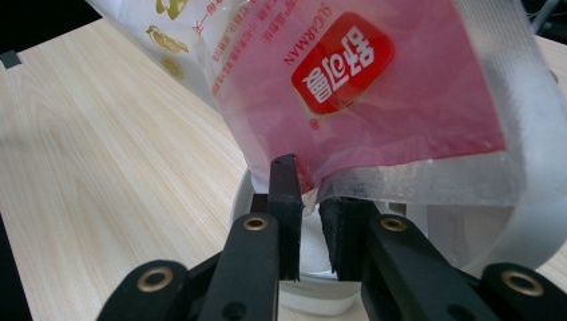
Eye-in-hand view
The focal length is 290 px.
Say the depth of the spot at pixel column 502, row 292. about 5.1 cm
